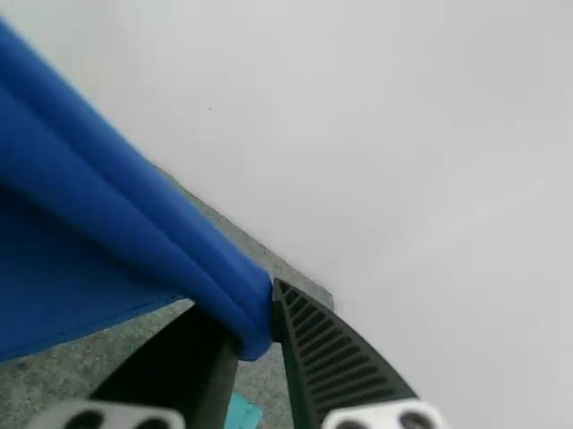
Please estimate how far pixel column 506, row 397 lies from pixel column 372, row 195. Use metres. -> 0.420 metres.
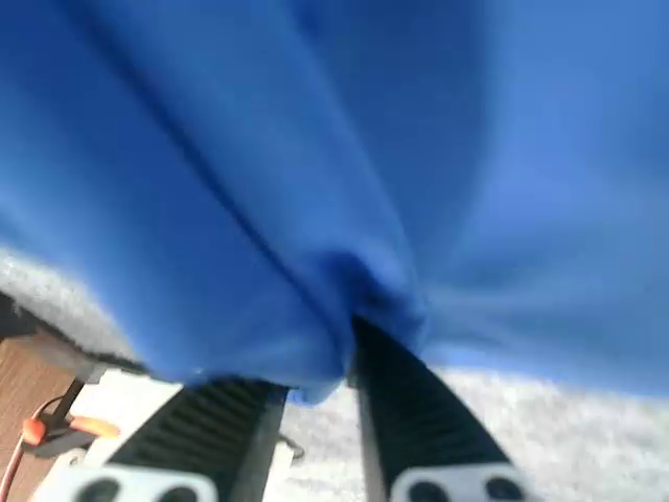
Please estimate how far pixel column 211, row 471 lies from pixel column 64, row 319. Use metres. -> 0.138 metres.
